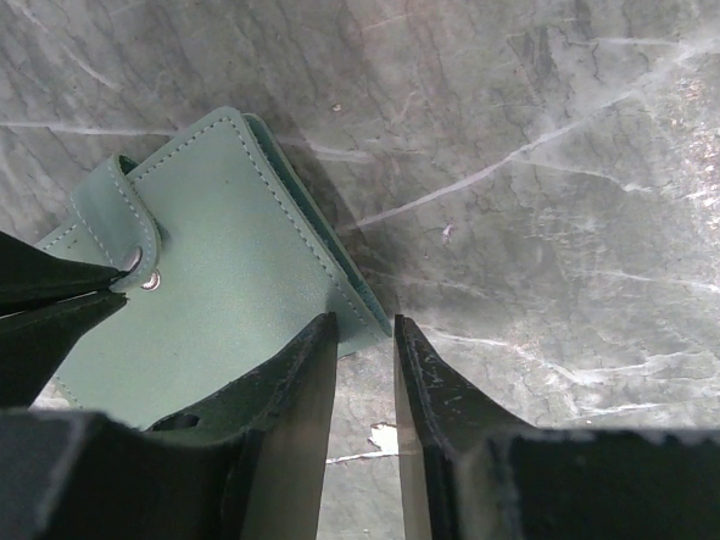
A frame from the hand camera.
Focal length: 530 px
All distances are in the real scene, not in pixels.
The Euclidean distance from pixel (15, 63) to pixel (573, 5) measures 15.8 centimetres.
The Euclidean distance from pixel (396, 151) to pixel (703, 101) measures 7.7 centimetres.
In camera coordinates, pixel (396, 151) has a depth of 14.4 centimetres.
Between pixel (15, 63) and pixel (638, 223), the one more in the foreground is pixel (638, 223).
Seen from the camera, of pixel (573, 5) and pixel (244, 60) the further one is pixel (244, 60).
Relative to the camera, pixel (703, 101) sits at a depth of 12.2 centimetres.
The estimated distance from pixel (638, 223) to pixel (166, 404) is 15.4 centimetres.
